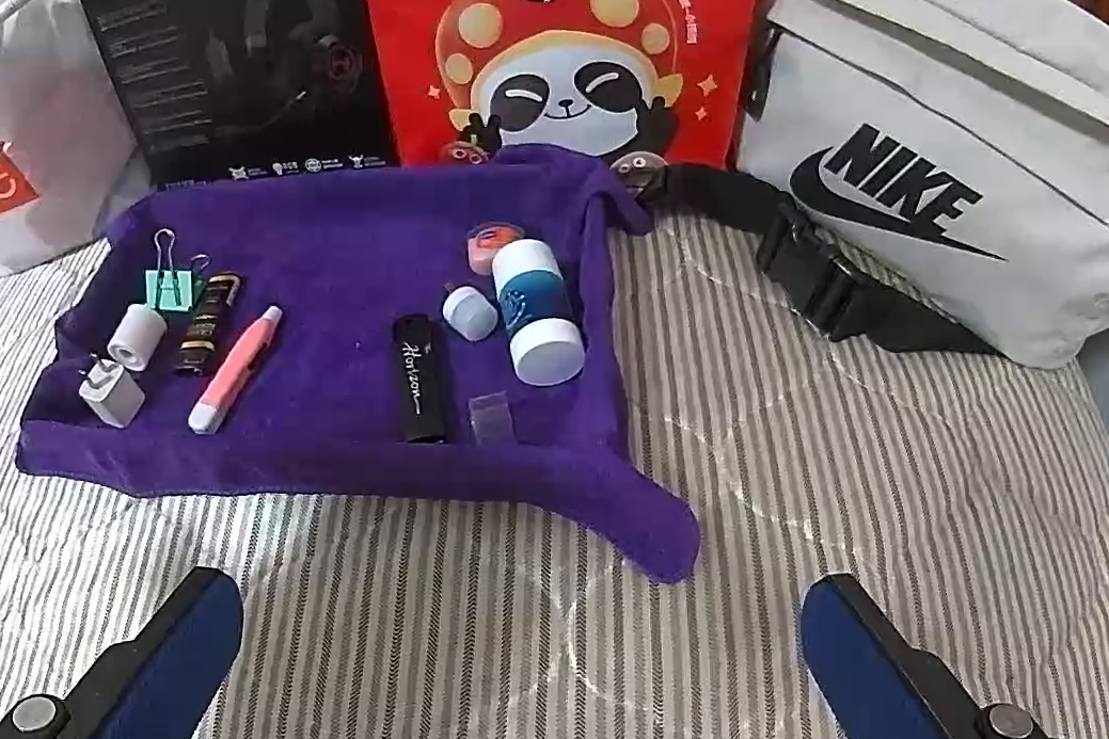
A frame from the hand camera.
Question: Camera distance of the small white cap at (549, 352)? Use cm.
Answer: 31.4 centimeters.

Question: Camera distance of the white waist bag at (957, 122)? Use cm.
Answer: 27.7 centimeters.

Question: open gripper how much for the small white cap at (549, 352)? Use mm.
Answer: 35 millimeters.

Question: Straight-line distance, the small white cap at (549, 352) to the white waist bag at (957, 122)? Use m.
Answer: 0.258 meters.

